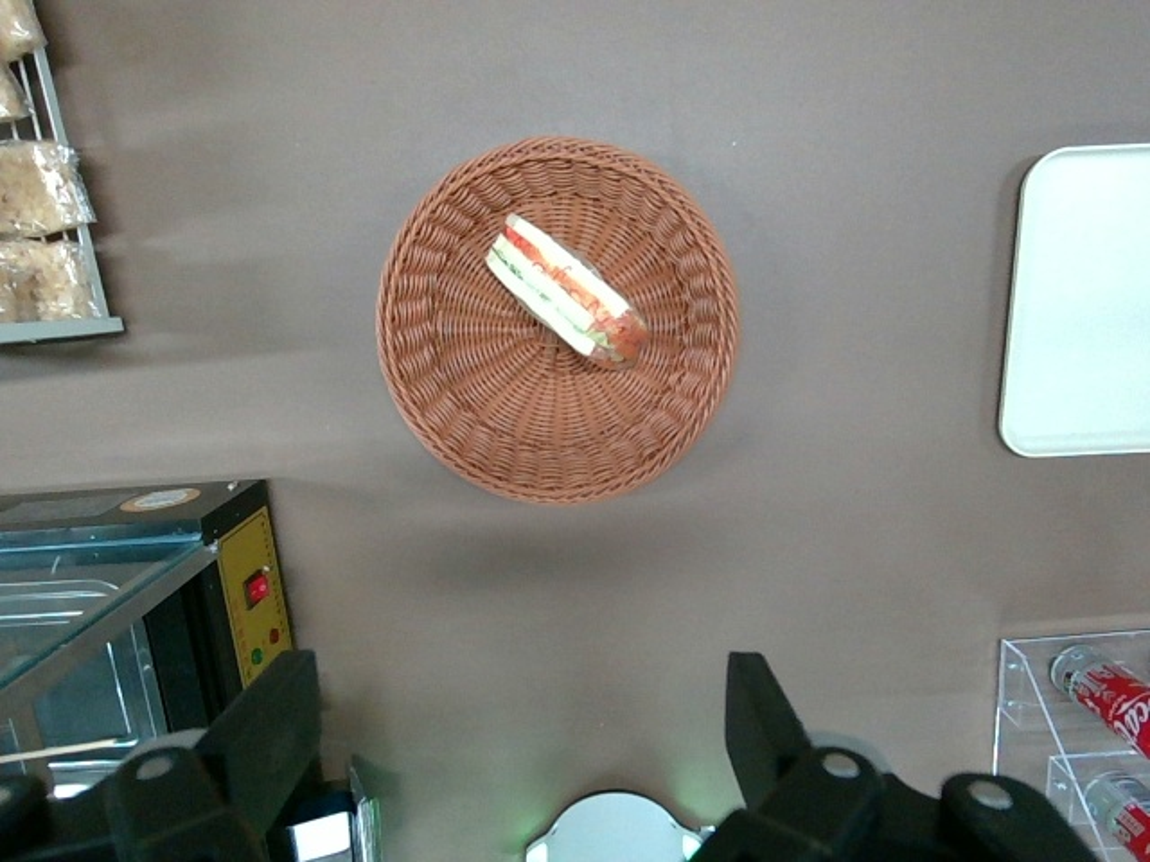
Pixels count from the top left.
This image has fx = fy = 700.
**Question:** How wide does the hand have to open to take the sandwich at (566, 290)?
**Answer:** 0.053 m

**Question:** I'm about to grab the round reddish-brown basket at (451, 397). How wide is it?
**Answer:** 0.290 m

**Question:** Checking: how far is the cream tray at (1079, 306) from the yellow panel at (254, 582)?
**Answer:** 0.759 m

